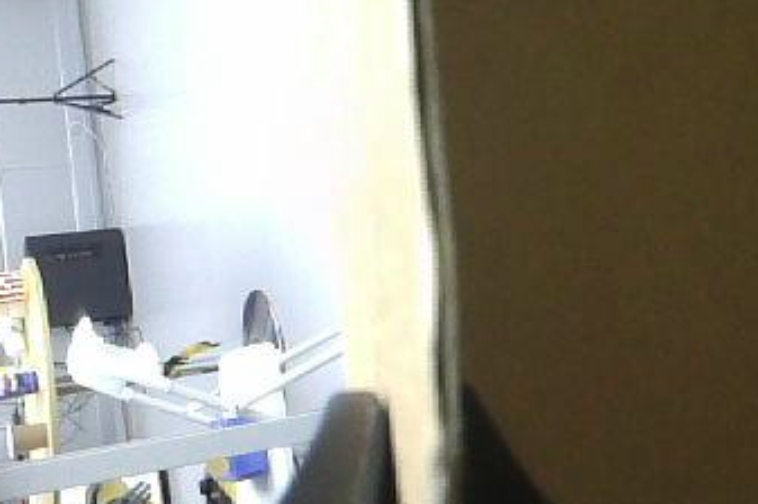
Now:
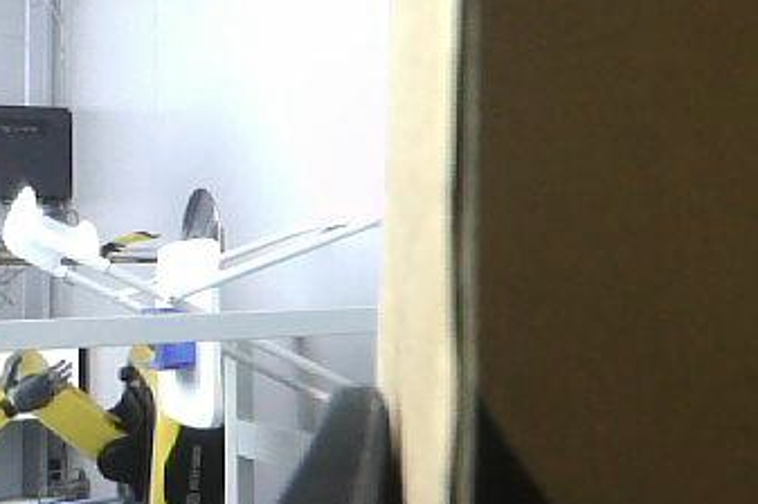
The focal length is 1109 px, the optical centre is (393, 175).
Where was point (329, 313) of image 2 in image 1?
hidden
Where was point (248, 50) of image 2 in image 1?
[283, 149]
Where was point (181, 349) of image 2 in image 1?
[253, 459]
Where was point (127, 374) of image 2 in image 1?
[206, 487]
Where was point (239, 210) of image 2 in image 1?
[293, 309]
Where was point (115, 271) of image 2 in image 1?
[178, 388]
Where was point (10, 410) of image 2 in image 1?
out of view
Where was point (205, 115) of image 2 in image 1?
[250, 218]
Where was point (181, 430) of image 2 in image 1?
out of view
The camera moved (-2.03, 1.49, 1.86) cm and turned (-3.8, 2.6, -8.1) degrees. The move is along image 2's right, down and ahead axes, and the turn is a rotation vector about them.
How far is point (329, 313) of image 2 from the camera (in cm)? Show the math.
Same point in image 1: hidden, so can't triangulate
Depth ≈ 186.2 cm
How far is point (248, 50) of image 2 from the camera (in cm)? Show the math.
Same point in image 1: (283, 149)
Lens distortion: small
Corrected for the turn = (283, 149) rotated by (3.8, -2.6, 8.1) degrees = (242, 56)
Shift in x = 242 − 248 = -6 px, too small to triangulate
Depth ≈ 317.7 cm
